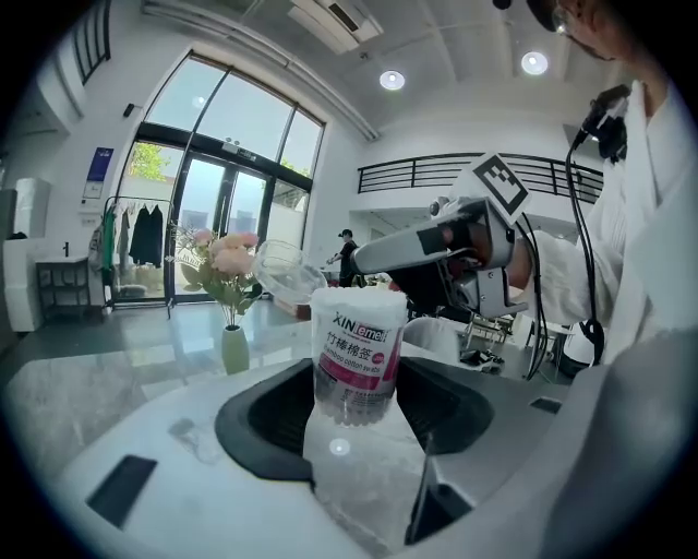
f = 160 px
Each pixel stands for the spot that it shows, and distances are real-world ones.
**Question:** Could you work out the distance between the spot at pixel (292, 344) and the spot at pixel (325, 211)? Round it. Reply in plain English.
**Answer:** I'd say 3.6 m.

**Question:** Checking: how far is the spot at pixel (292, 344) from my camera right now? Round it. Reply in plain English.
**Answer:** The camera is 0.5 m from the spot at pixel (292, 344).

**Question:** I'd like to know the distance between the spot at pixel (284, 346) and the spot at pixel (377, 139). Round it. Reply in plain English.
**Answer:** Around 5.4 m, point to point.

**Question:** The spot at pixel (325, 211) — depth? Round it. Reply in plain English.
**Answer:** Somewhere near 3.6 m.

